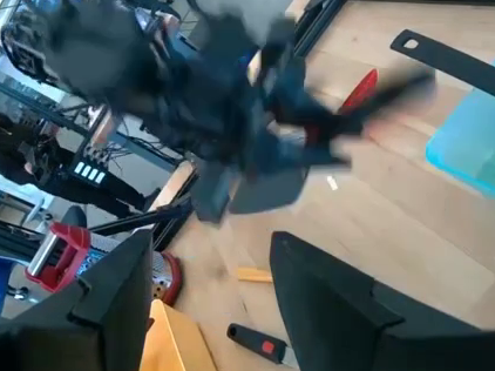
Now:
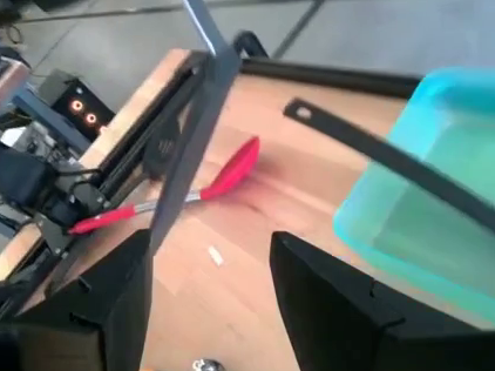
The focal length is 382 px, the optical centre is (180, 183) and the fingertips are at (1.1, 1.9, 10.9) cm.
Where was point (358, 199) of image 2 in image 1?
[459, 125]
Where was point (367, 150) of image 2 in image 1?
[468, 78]
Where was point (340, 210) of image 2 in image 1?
[433, 137]
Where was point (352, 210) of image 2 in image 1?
[449, 137]
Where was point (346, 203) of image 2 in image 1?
[443, 130]
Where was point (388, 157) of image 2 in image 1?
[492, 83]
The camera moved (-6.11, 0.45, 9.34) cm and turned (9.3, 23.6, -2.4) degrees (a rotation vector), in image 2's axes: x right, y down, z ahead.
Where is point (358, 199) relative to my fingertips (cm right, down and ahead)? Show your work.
Same point in image 1: (459, 125)
Lens distortion: small
Without the rotation = (459, 125) rotated by (-9.3, -23.6, 2.4) degrees = (264, 199)
Parallax in x = 264 - 358 = -94 px
Pixels from centre = 264 - 180 = 84 px
Depth = (focal length * move right - pixels from centre * move ahead) / parallax = (382 * (-6.11) - 84 * 9.34) / (-94) = (-2334.02 - 784.56) / (-94) = -3118.58 / (-94) = 33.2 cm
Right of the camera = (x - centre x) * depth / focal length = (358 - 180) * 33.2 / 382 = 15.5 cm
Down from the camera = (y - centre y) * depth / focal length = (199 - 183) * 33.2 / 382 = 1.4 cm
From the fingertips = (right, down, depth) - fingertips = (15.5, 1.4, 33.2) - (1.1, 1.9, 10.9) = (14.4, -0.5, 22.3) cm
Between the fingers? no
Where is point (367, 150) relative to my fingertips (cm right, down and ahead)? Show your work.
Same point in image 1: (468, 78)
Lens distortion: small
Without the rotation = (468, 78) rotated by (-9.3, -23.6, 2.4) degrees = (269, 162)
Parallax in x = 269 - 367 = -98 px
Pixels from centre = 269 - 180 = 89 px
Depth = (focal length * move right - pixels from centre * move ahead) / parallax = (382 * (-6.11) - 89 * 9.34) / (-98) = (-2334.02 - 831.26) / (-98) = -3165.28 / (-98) = 32.3 cm
Right of the camera ~ 15.9 cm
Down from the camera ~ -2.7 cm
From the fingertips = (right, down, depth) - fingertips = (15.9, -2.7, 32.3) - (1.1, 1.9, 10.9) = (14.8, -4.6, 21.4) cm
Between the fingers? no
